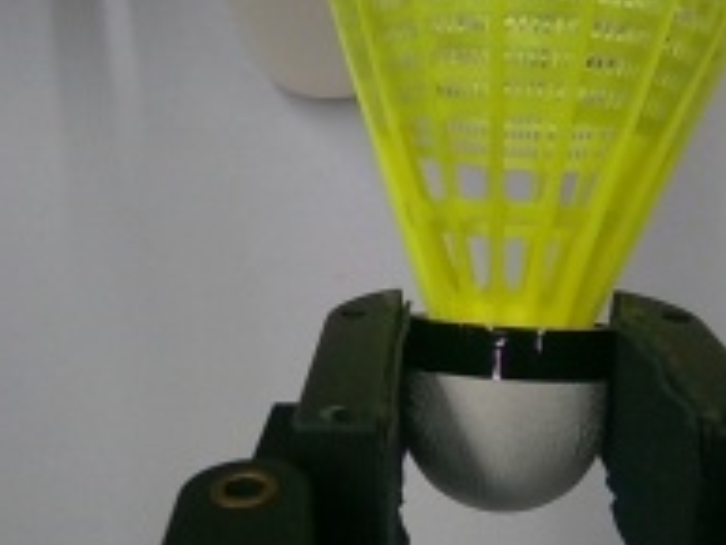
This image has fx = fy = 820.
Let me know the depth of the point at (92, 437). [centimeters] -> About 26.1 cm.
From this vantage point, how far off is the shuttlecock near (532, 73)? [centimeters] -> That's 7.3 cm.
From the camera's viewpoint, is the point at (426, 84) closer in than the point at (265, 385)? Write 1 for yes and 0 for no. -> 1
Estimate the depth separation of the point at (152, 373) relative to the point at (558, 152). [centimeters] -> Depth difference is 19.4 cm.
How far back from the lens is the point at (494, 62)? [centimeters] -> About 7.4 cm from the camera.
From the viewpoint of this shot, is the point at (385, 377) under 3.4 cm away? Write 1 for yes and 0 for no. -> 0
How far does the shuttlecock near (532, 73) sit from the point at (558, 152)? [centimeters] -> approx 0.7 cm
